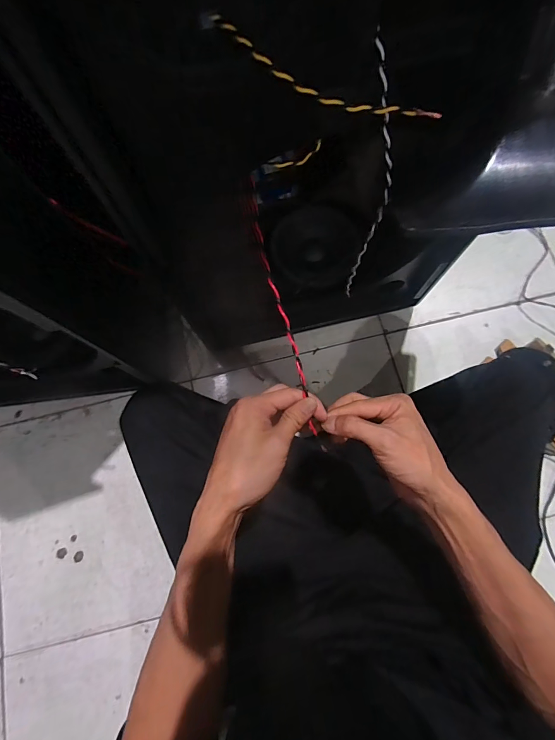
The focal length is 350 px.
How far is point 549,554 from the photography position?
61.4 centimetres

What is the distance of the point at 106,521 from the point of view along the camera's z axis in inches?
25.55

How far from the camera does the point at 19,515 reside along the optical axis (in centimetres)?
65.4

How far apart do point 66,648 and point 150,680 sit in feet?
1.50

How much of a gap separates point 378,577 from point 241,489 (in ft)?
0.81

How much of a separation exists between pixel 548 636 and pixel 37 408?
2.681ft

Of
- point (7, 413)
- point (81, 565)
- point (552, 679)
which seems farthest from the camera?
point (7, 413)

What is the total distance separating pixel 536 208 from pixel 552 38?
107mm

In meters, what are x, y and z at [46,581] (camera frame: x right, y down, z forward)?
(-0.408, 0.374, 0.623)

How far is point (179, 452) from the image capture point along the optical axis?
48.2cm

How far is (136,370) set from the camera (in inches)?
21.37

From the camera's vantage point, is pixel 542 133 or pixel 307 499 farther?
pixel 307 499

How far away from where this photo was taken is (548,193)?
23.9cm

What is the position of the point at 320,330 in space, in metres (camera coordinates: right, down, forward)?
(0.086, -0.079, 0.704)

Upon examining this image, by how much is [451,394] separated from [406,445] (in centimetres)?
26.0

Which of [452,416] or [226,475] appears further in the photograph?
[452,416]

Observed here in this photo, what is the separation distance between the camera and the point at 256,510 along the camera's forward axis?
1.516ft

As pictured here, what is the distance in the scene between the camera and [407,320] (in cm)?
72.3

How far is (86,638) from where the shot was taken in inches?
23.63

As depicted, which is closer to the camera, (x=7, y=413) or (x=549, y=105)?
(x=549, y=105)

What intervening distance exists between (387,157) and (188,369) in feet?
1.74

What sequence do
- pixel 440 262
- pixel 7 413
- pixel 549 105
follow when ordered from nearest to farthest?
1. pixel 549 105
2. pixel 440 262
3. pixel 7 413

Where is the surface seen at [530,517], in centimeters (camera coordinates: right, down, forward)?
(32.8, 19.1, 45.7)
